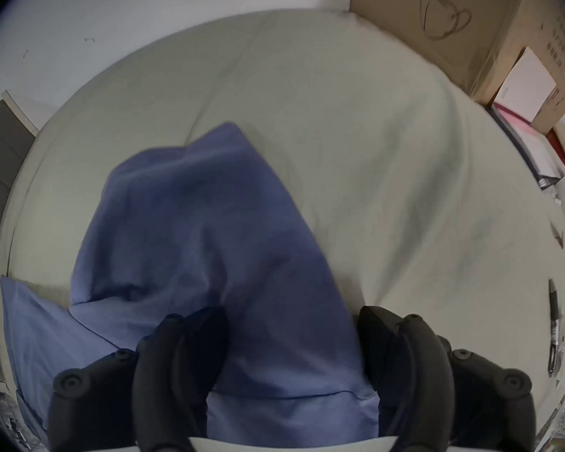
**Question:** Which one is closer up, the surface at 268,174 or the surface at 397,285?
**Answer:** The surface at 397,285.

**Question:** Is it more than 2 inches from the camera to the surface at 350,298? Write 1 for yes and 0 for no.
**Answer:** 1

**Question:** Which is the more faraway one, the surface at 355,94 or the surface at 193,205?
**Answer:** The surface at 355,94.

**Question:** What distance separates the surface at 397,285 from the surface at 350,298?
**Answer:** 1.1 inches.

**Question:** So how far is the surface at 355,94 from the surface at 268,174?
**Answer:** 5.0 inches.

